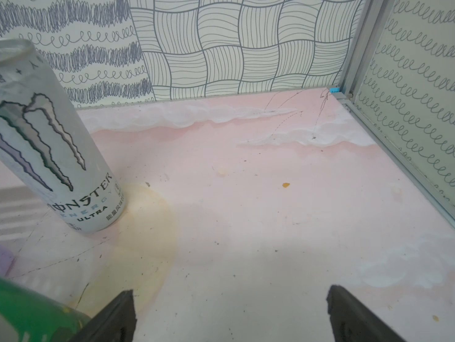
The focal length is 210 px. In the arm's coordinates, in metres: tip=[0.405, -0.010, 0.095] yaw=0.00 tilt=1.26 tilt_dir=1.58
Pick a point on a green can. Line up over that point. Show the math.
Green can: pixel (2, 327)
Spot straight below the gripper: (232, 339)
Error right in the image ~ -0.090 m
Error up in the image ~ -0.013 m (measured parallel to the ground, though from here the point appears above the landing spot)
Image right, in the arm's axes = (cos(yaw), sin(yaw)) = (cos(0.00), sin(0.00)) = (1.000, 0.000)
Image up, in the arm's axes = (-sin(yaw), cos(yaw)) = (0.000, 1.000)
Move = error right * image right + error up * image up = -0.090 * (1.000, 0.000) + (-0.013) * (0.000, 1.000) = (-0.090, -0.013) m
New position = tip + move = (0.405, -0.010) + (-0.090, -0.013) = (0.315, -0.023) m
Distance to move = sqrt((-0.090)**2 + (-0.013)**2) = 0.091 m
Already lined up (within 0.02 m)? 0.091 >= 0.02, so no
